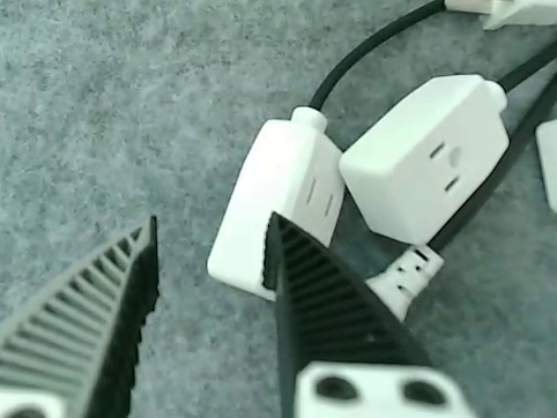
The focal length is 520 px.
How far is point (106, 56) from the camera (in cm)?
18.3
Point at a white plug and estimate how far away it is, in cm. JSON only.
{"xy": [414, 168], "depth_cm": 14.4}
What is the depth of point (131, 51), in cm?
18.3
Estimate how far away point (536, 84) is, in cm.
18.3
